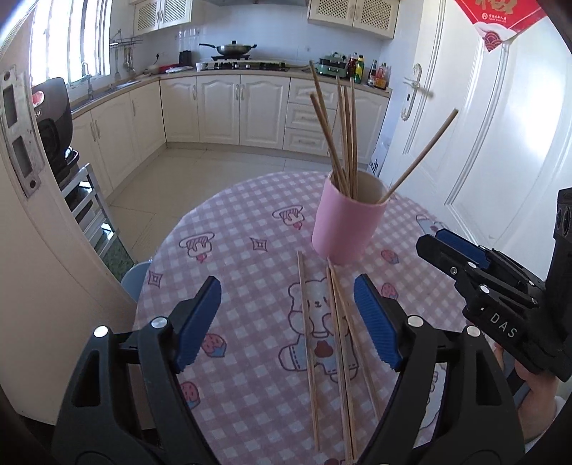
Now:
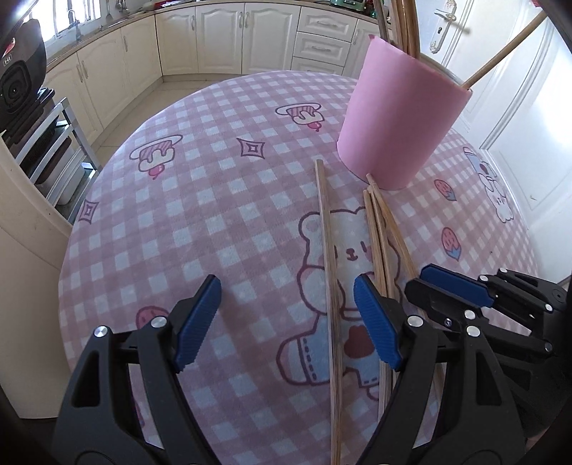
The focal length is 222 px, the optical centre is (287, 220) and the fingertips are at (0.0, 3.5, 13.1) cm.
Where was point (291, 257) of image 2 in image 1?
[284, 306]
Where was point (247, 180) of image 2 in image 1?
[258, 265]
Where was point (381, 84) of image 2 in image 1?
[330, 210]
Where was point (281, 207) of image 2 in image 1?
[278, 281]
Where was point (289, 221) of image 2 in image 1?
[283, 288]
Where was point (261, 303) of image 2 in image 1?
[269, 329]
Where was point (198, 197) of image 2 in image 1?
[231, 275]
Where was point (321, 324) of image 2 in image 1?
[301, 339]
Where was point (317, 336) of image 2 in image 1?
[299, 345]
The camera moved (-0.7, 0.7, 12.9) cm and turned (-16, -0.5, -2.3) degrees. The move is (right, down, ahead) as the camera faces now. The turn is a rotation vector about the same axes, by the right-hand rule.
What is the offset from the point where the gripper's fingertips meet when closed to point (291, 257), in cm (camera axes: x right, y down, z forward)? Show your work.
Match in image 1: (284, 306)
Lens distortion: too large to triangulate
Depth by eye: about 13.5 cm
Right of the camera = (x - centre x) * depth / focal length = (291 - 287) * 13.5 / 222 = 0.2 cm
Down from the camera = (y - centre y) * depth / focal length = (257 - 220) * 13.5 / 222 = 2.2 cm
From the fingertips = (right, down, depth) - fingertips = (0.2, 2.2, 13.5) - (0.0, 3.5, 13.1) = (0.2, -1.3, 0.4) cm
Would closing now pinch that exact spot? maybe
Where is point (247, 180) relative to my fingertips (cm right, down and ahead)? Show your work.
Match in image 1: (258, 265)
Lens distortion: too large to triangulate
Depth by eye: about 16.1 cm
Right of the camera = (x - centre x) * depth / focal length = (247 - 287) * 16.1 / 222 = -2.9 cm
Down from the camera = (y - centre y) * depth / focal length = (180 - 220) * 16.1 / 222 = -2.9 cm
From the fingertips = (right, down, depth) - fingertips = (-2.9, -2.9, 16.1) - (0.0, 3.5, 13.1) = (-2.9, -6.4, 3.0) cm
Would closing now pinch that exact spot? no
